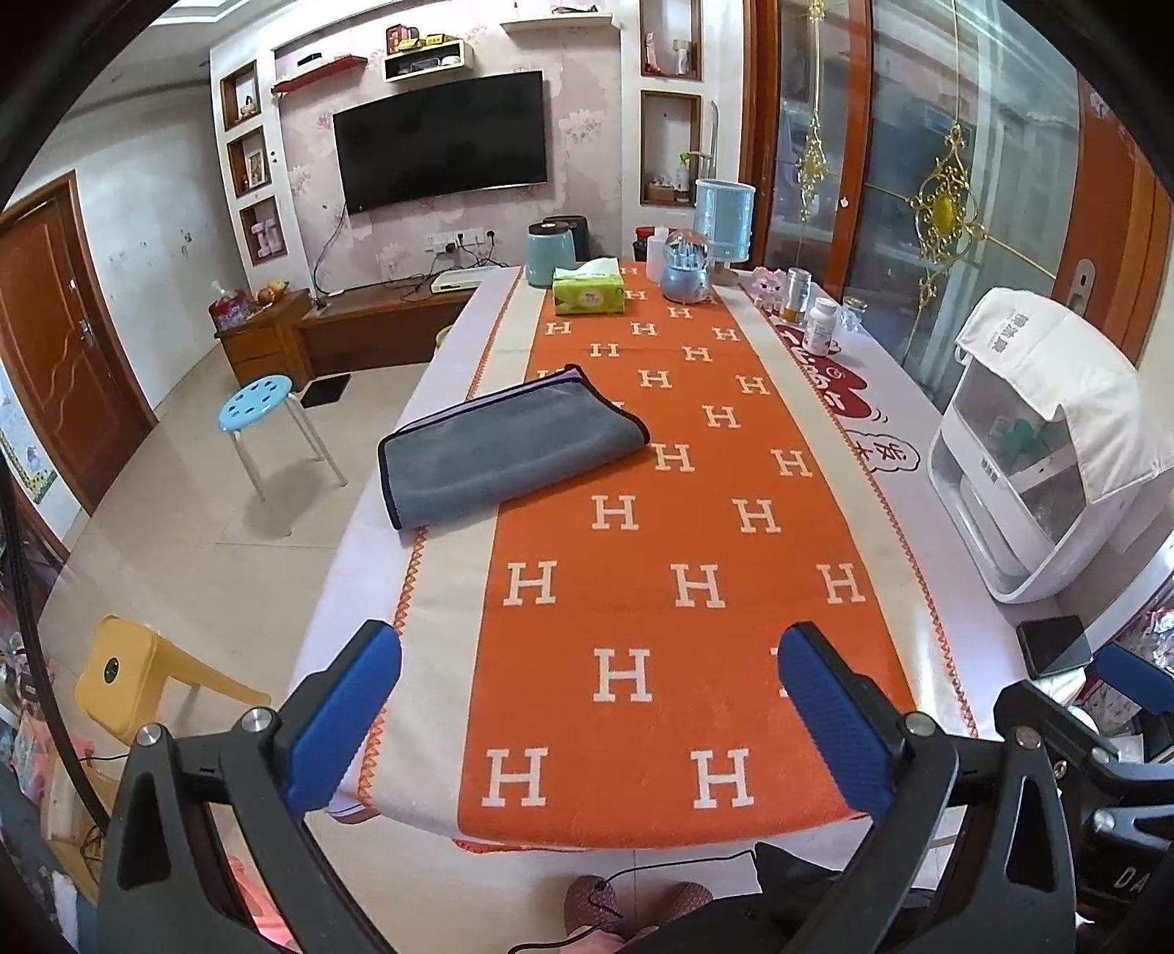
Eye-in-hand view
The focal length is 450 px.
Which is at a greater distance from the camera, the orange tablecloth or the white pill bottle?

The white pill bottle.

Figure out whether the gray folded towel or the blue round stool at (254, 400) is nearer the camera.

The gray folded towel.

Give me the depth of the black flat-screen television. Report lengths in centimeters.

165cm.

